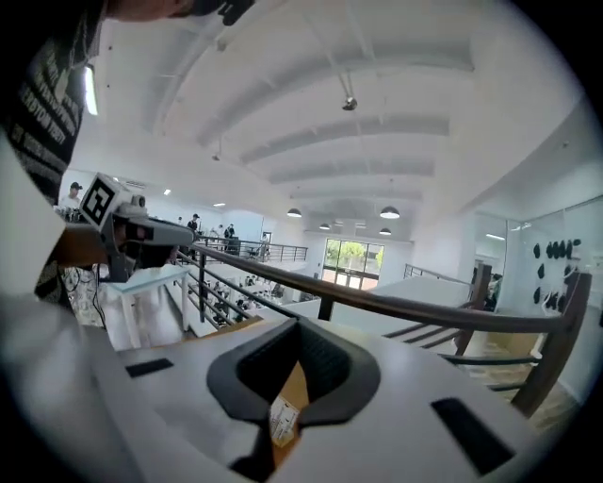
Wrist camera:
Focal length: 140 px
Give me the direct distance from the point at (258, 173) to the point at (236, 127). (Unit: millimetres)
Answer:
~2378 millimetres
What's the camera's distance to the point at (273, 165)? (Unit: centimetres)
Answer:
~441 centimetres
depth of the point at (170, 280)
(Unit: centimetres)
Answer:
~101 centimetres
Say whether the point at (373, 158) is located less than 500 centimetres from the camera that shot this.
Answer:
yes
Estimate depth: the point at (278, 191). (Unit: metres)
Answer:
~5.68 metres
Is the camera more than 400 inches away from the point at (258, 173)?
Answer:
no
